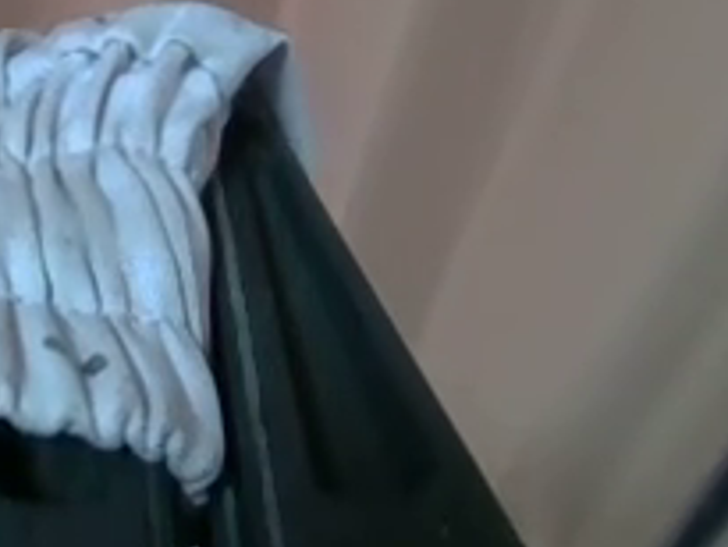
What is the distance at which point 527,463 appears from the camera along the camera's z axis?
3.712ft

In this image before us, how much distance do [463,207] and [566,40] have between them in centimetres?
17.2

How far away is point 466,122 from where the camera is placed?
908mm

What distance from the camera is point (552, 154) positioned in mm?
907

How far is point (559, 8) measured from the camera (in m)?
0.828

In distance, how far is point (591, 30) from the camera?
832 millimetres

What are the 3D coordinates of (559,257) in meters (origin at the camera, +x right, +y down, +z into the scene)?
(0.148, -0.014, 0.965)

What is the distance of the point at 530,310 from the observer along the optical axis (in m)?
1.007

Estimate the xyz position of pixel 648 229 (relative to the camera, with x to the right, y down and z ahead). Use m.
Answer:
(0.206, -0.035, 0.933)

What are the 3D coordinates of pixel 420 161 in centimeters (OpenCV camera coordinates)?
(4.2, -8.9, 93.7)

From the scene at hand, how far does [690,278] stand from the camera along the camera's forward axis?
0.963 meters

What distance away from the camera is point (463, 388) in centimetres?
108.8

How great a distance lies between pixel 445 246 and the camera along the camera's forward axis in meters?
0.990
